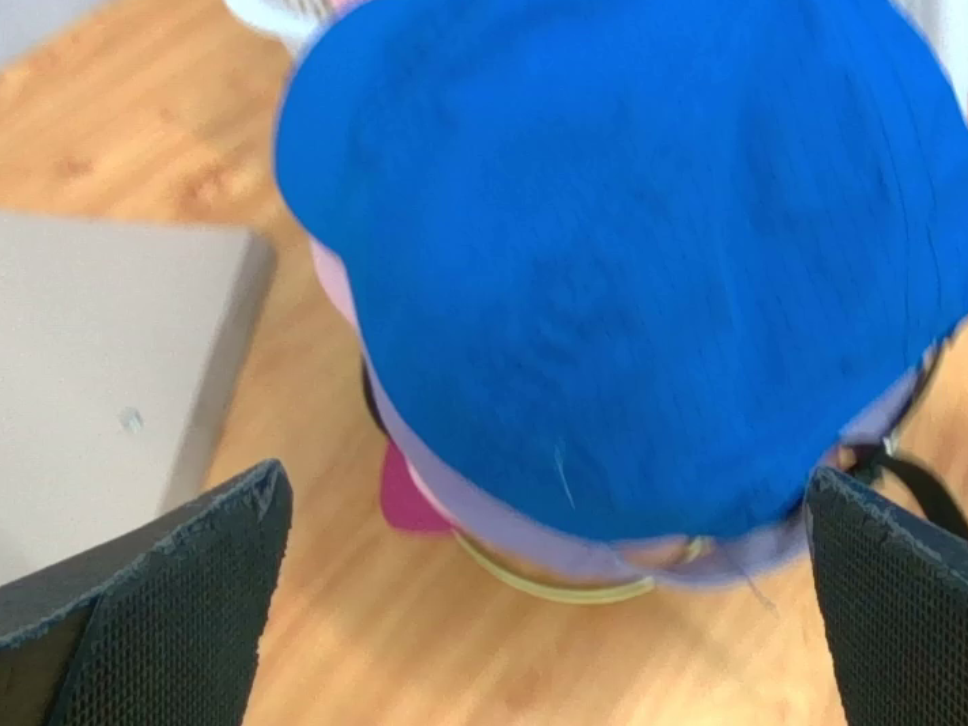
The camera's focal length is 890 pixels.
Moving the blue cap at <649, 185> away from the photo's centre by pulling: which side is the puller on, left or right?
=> right
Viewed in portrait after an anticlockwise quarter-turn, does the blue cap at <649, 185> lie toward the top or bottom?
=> top
